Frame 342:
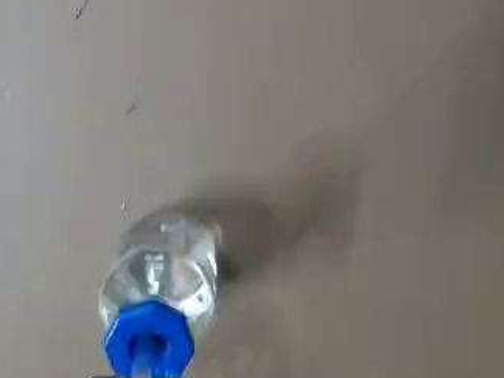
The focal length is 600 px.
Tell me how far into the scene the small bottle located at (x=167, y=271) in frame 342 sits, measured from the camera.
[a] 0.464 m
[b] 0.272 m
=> [b]
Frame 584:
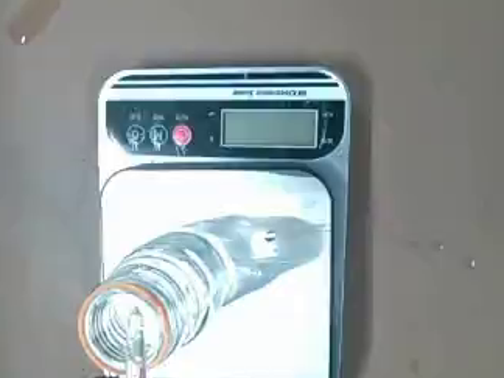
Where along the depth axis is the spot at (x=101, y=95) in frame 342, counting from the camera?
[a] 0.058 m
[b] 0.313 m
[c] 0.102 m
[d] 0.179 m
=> [b]
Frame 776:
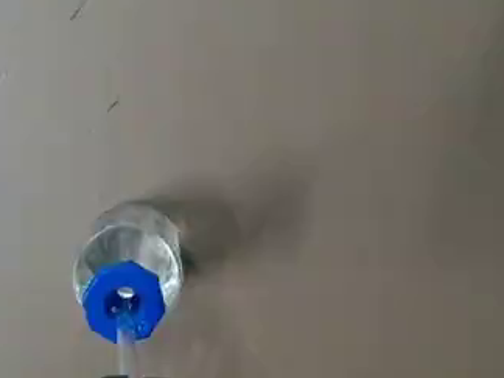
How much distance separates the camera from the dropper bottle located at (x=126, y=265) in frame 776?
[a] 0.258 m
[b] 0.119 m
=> [a]
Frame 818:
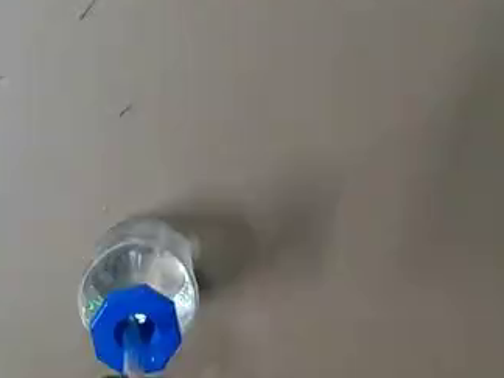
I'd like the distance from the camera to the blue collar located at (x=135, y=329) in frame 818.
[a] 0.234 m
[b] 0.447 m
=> [a]
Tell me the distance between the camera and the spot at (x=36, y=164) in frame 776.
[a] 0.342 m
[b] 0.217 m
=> [a]
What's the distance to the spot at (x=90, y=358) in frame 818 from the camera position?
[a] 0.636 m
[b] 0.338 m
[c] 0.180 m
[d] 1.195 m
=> [b]
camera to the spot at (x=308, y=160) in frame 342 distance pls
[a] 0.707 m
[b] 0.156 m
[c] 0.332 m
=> [c]
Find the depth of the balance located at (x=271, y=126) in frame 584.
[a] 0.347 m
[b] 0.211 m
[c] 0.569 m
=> [a]
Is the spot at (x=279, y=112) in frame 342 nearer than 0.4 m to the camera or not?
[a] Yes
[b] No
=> [a]
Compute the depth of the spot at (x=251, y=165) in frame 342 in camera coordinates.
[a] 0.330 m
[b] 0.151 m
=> [a]
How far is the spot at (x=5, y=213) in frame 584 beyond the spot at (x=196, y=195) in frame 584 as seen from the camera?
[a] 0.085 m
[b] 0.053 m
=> [b]
